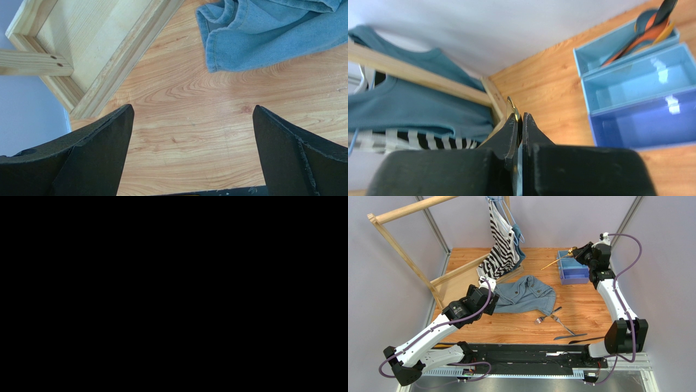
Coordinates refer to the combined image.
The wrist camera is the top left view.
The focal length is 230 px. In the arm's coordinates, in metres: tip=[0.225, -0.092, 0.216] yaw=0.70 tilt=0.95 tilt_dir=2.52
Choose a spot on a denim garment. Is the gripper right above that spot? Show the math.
Denim garment: pixel (293, 7)
Spot straight below the gripper: (237, 100)
Offset right in the picture ≈ 0.077 m
Offset up in the picture ≈ 0.126 m
Picture right, in the arm's axes = (cos(yaw), sin(yaw)) = (cos(0.70), sin(0.70)) = (0.765, 0.644)
Picture up, in the arm's axes = (-sin(yaw), cos(yaw)) = (-0.644, 0.765)
Move = offset right × picture right + offset up × picture up = 0.077 × (0.765, 0.644) + 0.126 × (-0.644, 0.765) = (-0.022, 0.146) m
New position = tip + move = (0.225, -0.092) + (-0.022, 0.146) = (0.203, 0.054) m
Distance to move = √((-0.022)² + 0.146²) = 0.148 m
Lined up (within 0.02 m)? 0.148 ≥ 0.02, so no
